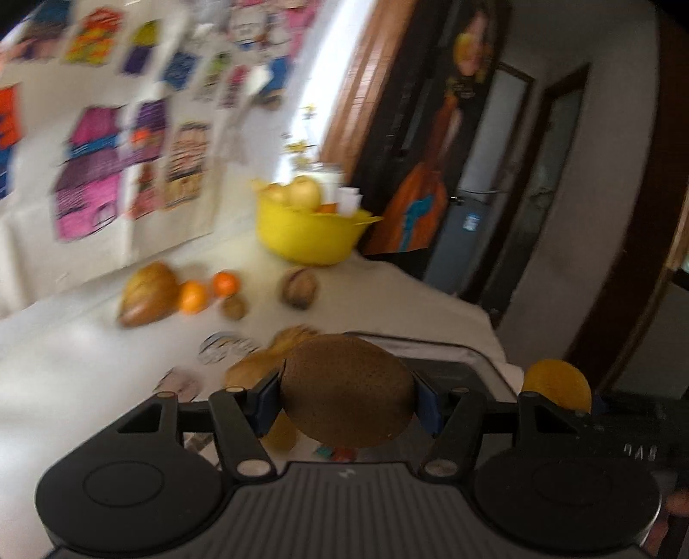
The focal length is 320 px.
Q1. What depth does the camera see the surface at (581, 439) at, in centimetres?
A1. 5.6

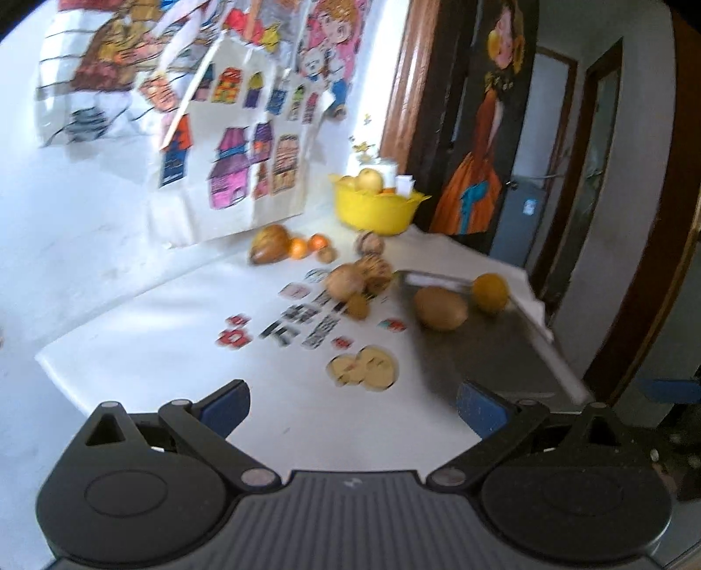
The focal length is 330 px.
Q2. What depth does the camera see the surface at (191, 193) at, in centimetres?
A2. 33.3

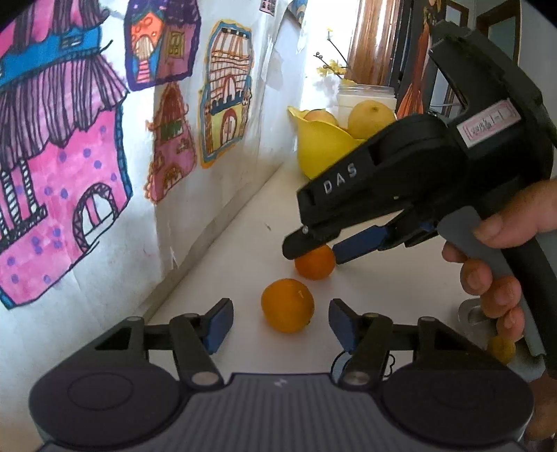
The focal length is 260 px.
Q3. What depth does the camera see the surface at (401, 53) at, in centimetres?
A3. 52.8

